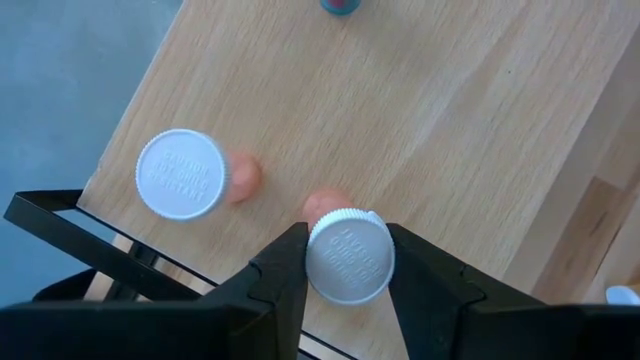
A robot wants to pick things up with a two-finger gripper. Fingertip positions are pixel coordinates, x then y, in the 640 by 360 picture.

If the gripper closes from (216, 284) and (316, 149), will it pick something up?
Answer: No

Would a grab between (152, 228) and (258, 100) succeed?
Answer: Yes

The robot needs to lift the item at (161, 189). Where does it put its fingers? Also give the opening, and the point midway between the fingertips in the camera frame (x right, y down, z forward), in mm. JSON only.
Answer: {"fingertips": [[217, 111], [217, 240]], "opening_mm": 49, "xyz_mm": [-39, -2, 122]}

